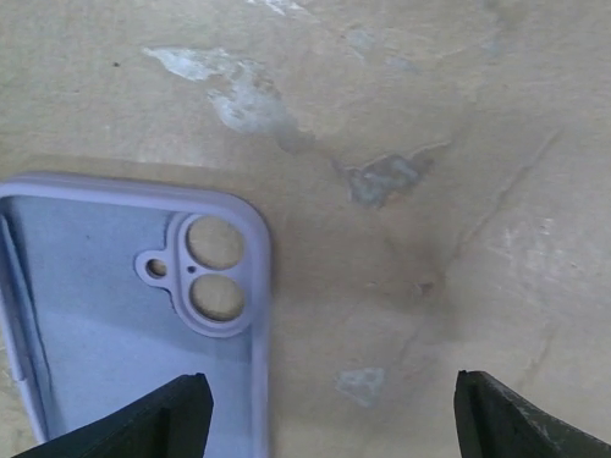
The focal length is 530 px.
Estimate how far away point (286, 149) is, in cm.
13.2
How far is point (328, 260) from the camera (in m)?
0.149
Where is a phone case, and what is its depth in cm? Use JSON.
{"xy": [108, 329], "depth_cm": 15.8}
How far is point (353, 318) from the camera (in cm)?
15.9
